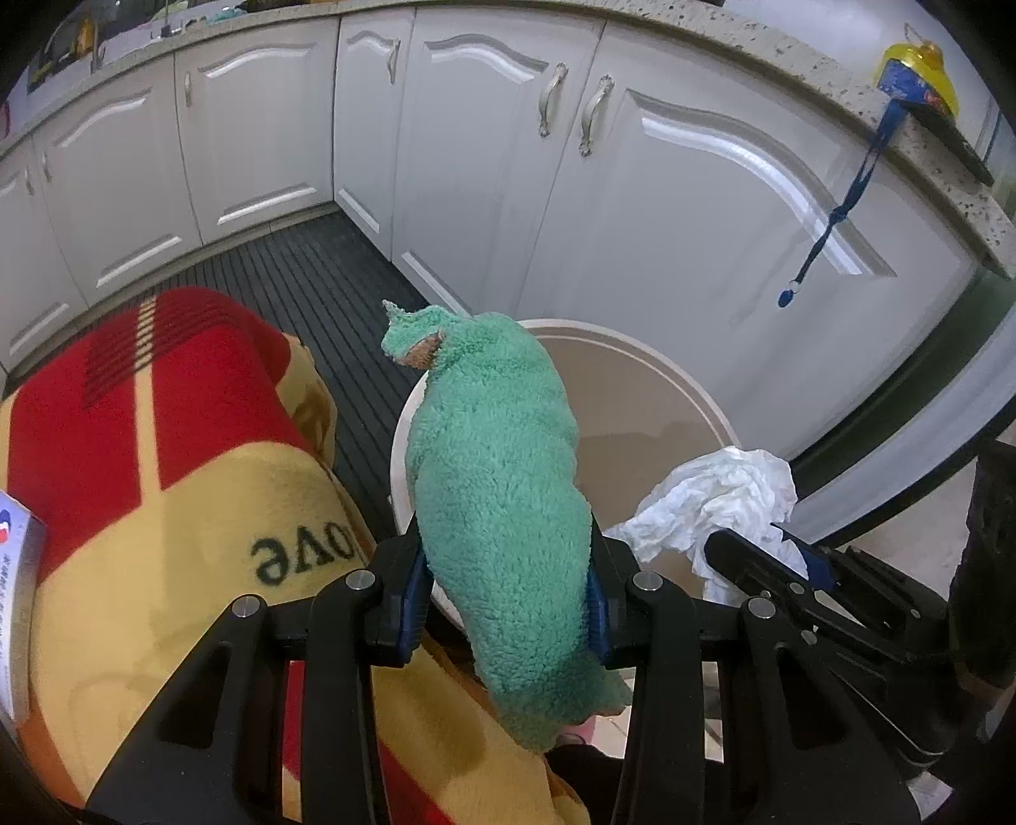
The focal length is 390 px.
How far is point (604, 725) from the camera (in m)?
0.480
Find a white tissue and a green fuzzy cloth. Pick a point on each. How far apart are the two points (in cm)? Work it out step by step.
White tissue: pixel (731, 488), depth ≈ 14.5 cm
Green fuzzy cloth: pixel (502, 516), depth ≈ 7.7 cm
Difference across the image ≈ 9.9 cm
Depth difference = 14.5 - 7.7 = 6.8 cm
Distance = √(difference across the image² + depth difference²) = √(9.9² + 6.8²) = 12.0 cm
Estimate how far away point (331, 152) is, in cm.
92.7
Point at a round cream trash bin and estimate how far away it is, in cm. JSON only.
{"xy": [643, 416], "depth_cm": 34.3}
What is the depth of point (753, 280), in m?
0.303
